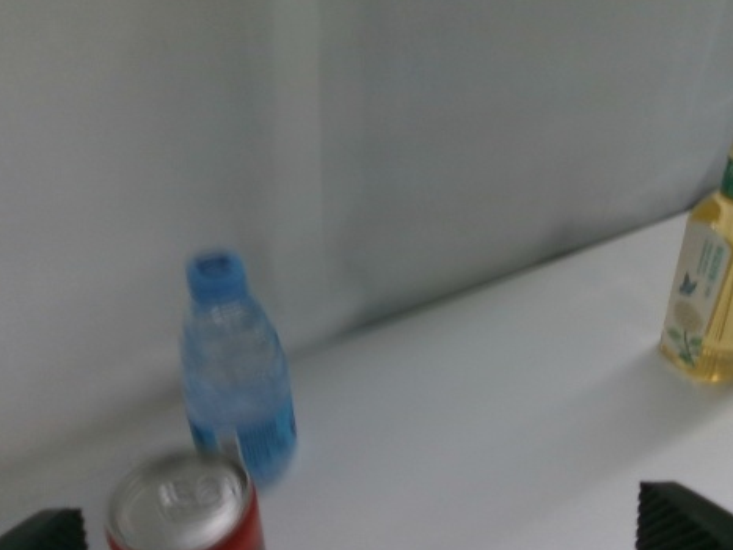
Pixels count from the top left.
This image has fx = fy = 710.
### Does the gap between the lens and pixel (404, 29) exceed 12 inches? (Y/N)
Y

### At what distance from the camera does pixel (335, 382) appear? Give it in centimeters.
50.7 centimeters

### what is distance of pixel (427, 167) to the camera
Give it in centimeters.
53.0 centimeters

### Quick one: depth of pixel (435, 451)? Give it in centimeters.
45.4 centimeters

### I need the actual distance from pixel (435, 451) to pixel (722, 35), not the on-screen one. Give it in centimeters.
47.1 centimeters

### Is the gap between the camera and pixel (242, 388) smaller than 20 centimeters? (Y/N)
N

